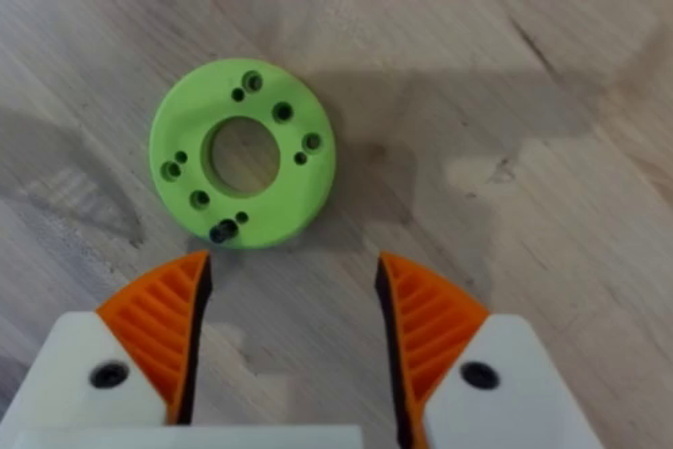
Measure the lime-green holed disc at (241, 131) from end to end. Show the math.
Physical size ≈ 8.7 cm
Opposite edges: (241, 60), (241, 246)
Apparent size = 246 − 60 = 186 px
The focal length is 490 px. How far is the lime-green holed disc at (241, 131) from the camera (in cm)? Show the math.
Distance = focal length × physical size ÷ apparent size = 490 × 8.7 ÷ 186 = 22.9 cm
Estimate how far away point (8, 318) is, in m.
0.284
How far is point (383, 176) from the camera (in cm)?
24.8
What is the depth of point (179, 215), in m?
0.243
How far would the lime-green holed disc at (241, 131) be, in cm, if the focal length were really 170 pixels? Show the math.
Distance = focal length × physical size ÷ apparent size = 170 × 8.7 ÷ 186 = 8.0 cm
